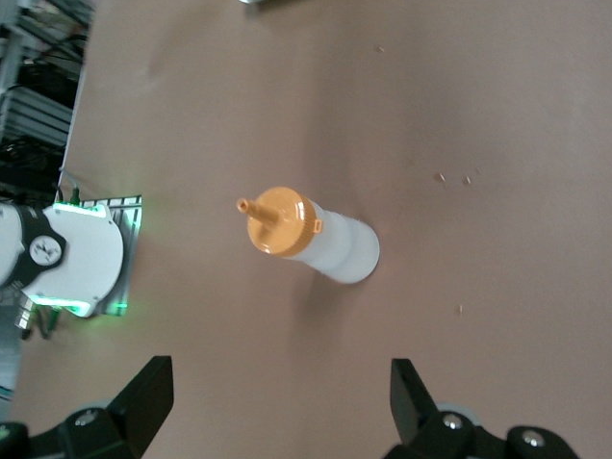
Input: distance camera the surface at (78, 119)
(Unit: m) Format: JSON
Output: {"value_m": 0.773}
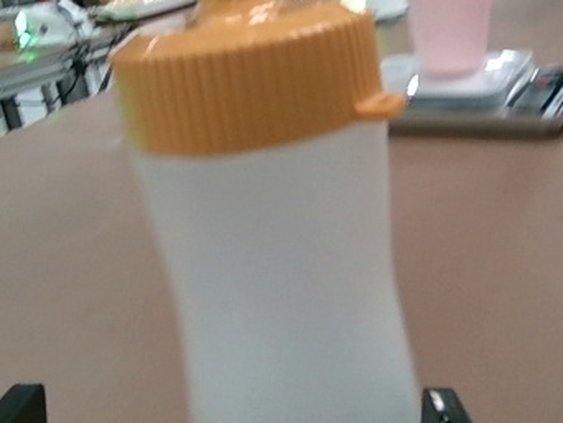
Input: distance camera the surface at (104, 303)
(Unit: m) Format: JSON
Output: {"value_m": 0.357}
